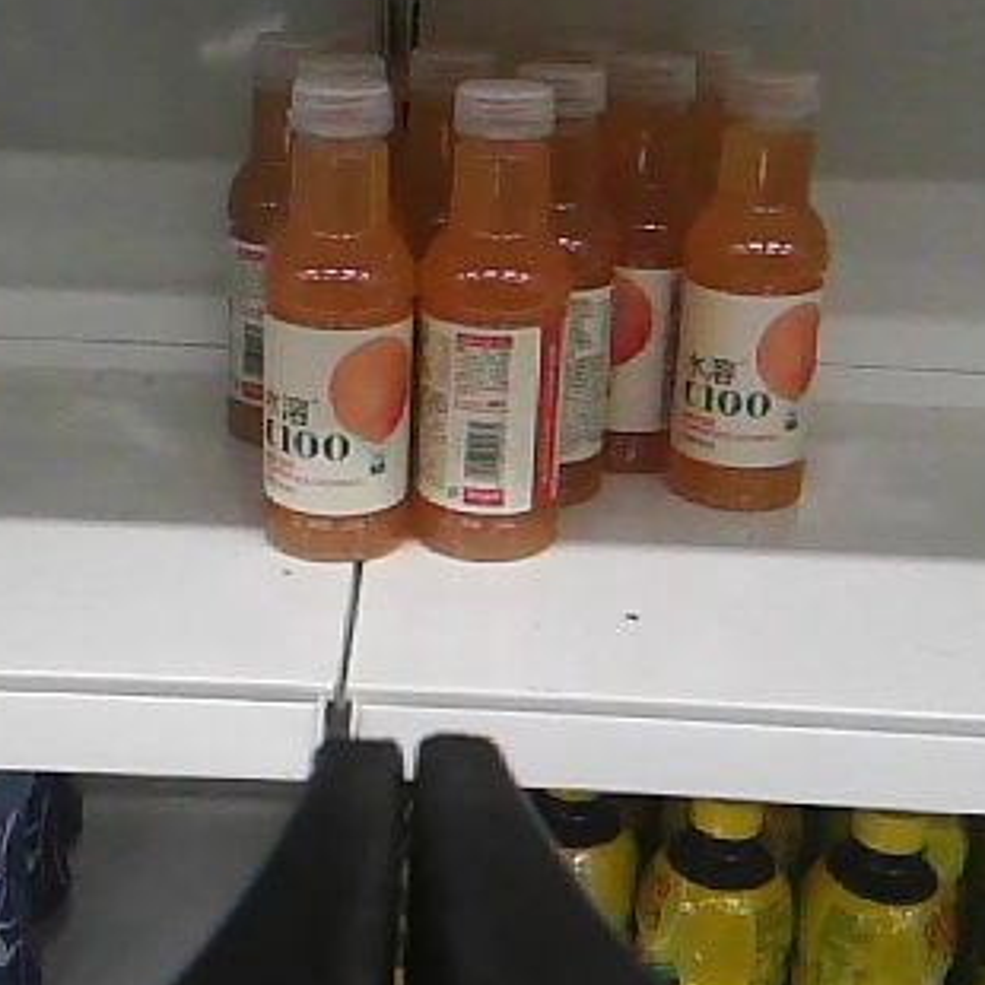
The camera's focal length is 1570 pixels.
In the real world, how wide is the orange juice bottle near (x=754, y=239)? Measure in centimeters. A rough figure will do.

6 cm

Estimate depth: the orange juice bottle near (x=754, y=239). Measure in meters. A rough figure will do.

The depth is 0.69 m.

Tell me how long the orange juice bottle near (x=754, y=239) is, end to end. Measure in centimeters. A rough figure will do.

around 19 cm

